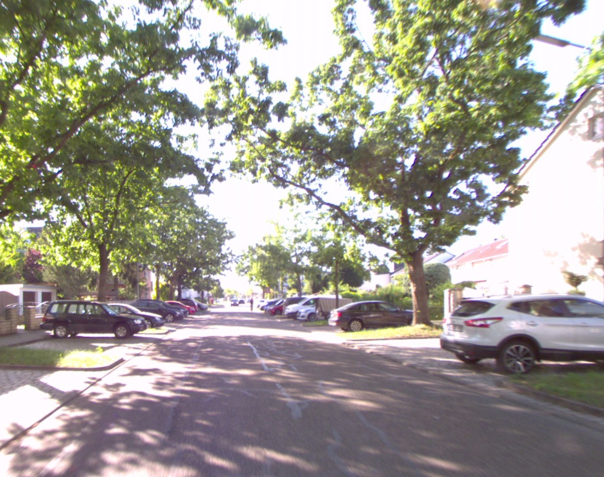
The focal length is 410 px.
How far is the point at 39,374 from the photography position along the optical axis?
774 centimetres

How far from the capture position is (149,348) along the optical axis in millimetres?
13309

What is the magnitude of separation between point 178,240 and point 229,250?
20.4 ft

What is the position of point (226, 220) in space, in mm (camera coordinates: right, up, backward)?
(-9354, 2085, -45113)

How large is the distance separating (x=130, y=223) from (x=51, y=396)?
12401 mm

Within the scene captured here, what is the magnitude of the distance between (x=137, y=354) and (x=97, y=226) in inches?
383

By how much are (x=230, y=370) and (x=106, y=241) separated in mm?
10920

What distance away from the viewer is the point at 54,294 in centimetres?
3016

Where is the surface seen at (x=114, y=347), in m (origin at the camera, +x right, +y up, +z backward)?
(-6.89, -3.79, -13.04)

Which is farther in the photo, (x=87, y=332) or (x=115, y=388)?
(x=87, y=332)

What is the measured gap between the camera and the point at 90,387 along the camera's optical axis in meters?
7.13

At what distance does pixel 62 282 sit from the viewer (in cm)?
2979

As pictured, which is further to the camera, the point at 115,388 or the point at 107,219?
the point at 107,219

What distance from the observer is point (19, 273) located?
131ft

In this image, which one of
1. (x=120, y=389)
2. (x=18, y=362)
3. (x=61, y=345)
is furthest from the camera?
(x=61, y=345)

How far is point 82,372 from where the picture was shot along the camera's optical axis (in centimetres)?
806

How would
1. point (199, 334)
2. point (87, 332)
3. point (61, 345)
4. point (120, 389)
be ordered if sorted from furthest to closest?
point (199, 334) > point (87, 332) > point (61, 345) > point (120, 389)

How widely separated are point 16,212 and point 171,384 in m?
6.07

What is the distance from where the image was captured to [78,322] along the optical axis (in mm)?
14687

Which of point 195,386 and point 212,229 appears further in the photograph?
point 212,229

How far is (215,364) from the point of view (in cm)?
969

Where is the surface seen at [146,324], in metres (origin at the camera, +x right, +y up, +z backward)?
(-7.02, -3.63, -16.29)

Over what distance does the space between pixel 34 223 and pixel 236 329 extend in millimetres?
12282
